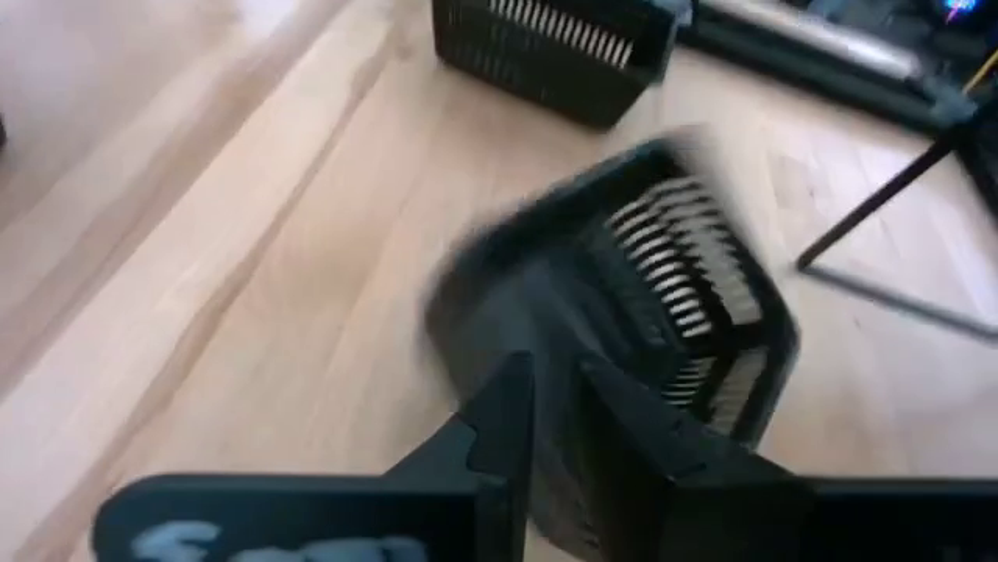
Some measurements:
**Question:** Hey, is the hand aimed at the black basket at (573, 53) to within about 1.7 inches?
**Answer:** no

**Question:** From where this photo was taken, how far away is the black basket at (573, 53)? Roughly is fine.
**Answer:** 12 inches

